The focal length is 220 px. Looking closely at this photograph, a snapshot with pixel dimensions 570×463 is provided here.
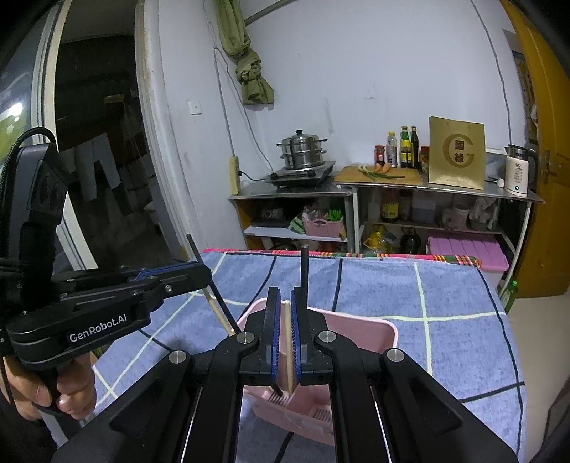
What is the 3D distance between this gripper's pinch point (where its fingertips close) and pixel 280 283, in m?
0.336

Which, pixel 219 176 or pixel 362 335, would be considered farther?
pixel 219 176

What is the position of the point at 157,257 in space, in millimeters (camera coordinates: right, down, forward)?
(-1456, 212, 2244)

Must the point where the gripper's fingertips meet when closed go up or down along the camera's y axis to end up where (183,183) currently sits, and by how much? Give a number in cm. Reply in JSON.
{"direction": "up", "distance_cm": 32.9}

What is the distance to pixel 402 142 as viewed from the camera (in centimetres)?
110.1

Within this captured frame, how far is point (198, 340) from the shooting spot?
348 millimetres

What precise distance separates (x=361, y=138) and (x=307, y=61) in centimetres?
65.5

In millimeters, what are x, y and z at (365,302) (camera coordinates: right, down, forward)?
(147, 115, 365)

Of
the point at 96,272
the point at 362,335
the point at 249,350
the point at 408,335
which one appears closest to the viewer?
the point at 249,350

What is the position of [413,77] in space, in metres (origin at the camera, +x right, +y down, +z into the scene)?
(0.792, -0.986, 0.886)

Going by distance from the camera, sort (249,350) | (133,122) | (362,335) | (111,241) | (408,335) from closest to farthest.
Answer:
(249,350) < (362,335) < (408,335) < (133,122) < (111,241)

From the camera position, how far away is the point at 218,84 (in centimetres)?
108.1

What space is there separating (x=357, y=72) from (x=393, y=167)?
0.667 metres

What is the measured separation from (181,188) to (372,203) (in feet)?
3.674

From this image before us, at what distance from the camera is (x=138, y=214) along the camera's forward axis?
9.541 ft

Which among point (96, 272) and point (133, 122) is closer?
point (96, 272)

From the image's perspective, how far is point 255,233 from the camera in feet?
4.650

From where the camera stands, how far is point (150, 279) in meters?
0.114

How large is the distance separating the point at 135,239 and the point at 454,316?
3747 millimetres

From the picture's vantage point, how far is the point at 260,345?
76mm

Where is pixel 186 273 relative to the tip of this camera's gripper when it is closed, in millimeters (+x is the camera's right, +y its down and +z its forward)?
(-69, -12, 13)

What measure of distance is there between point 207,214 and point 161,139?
0.503m

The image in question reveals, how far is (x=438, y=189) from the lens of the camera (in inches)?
30.54

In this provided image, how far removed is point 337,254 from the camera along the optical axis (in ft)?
1.692

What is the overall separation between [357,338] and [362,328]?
0.015 meters

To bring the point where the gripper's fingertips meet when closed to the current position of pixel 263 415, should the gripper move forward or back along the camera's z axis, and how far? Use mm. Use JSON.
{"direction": "forward", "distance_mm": 78}

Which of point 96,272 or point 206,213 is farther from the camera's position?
point 206,213
